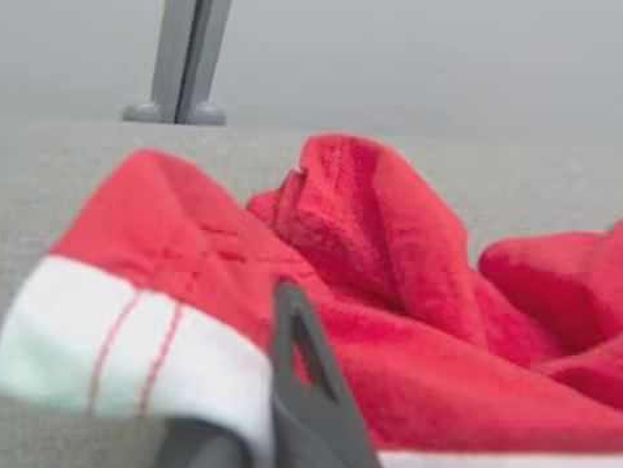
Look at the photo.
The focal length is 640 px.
I need to know: is the point at (388, 26) nearer the camera than the point at (617, 49) is? Answer in JSON.

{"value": true}

What distance is the point at (469, 62) from the camera at in centimeters? Answer in JSON.

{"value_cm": 75.3}

Is the distance from the camera to the point at (520, 296) smaller than the distance from the camera to the point at (341, 103)? Answer in JSON.

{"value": true}

camera to the point at (517, 5) distance pls
Measure in centimeters. Answer in JSON.

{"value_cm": 72.6}

